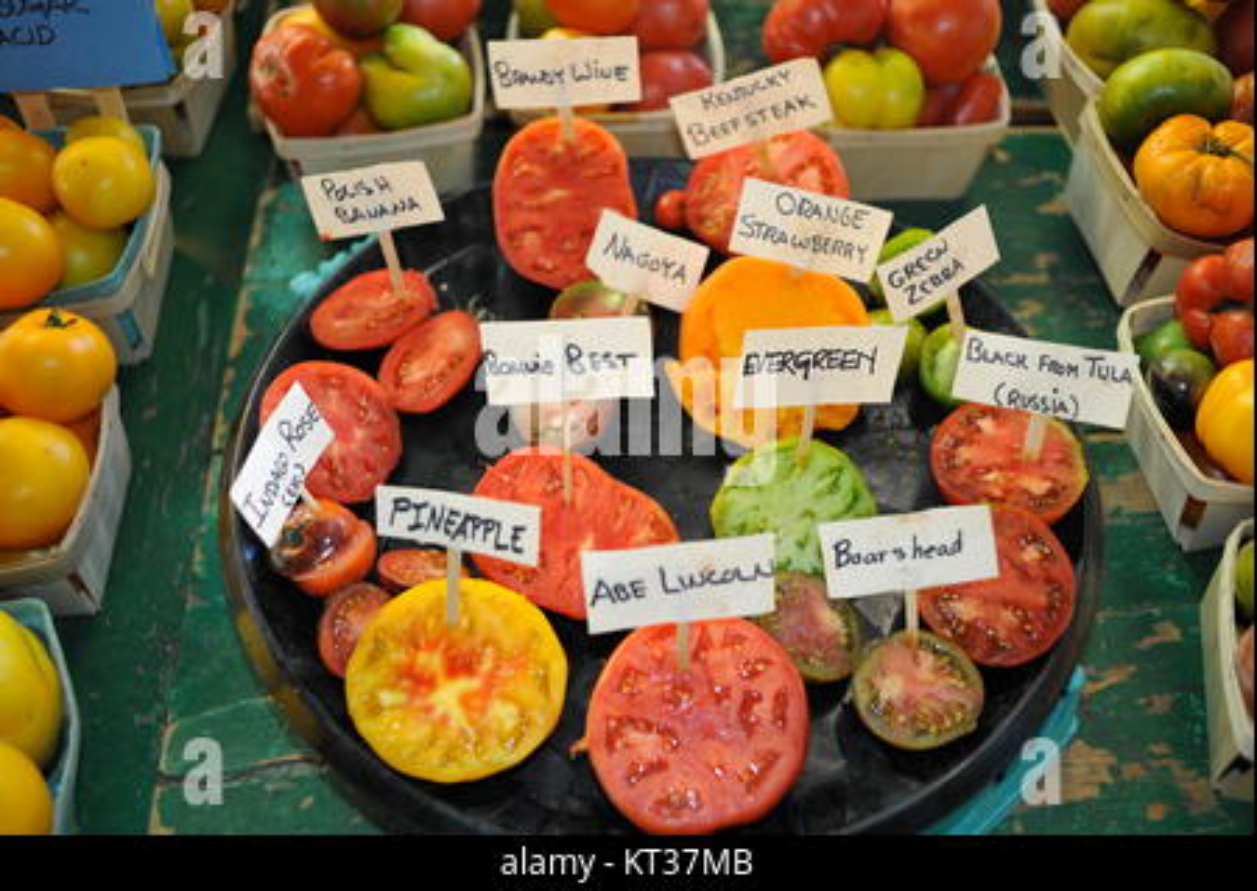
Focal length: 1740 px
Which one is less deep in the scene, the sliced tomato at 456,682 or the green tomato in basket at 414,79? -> the sliced tomato
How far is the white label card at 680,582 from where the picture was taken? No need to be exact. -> 72 cm
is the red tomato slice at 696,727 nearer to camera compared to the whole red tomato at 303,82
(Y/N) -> Y
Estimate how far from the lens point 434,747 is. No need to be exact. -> 74 cm
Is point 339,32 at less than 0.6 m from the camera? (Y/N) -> N
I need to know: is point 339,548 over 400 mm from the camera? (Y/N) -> Y
